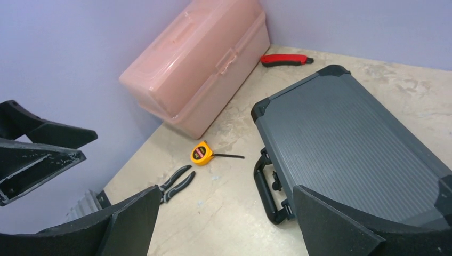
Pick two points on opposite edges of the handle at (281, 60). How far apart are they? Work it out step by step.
Physical span ≈ 15.2 cm
Opposite edges: (260, 60), (313, 60)
Span in pixels = 313 - 260 = 53 px
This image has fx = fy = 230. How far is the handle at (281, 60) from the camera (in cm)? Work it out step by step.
Distance from the camera = focal length * physical span / span in pixels = 230 * 15.2 / 53 = 66.0 cm
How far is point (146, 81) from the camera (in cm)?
53.5
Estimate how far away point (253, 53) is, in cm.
69.4
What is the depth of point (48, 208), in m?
0.681
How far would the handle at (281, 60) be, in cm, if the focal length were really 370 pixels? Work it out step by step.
Distance from the camera = focal length * physical span / span in pixels = 370 * 15.2 / 53 = 106.1 cm
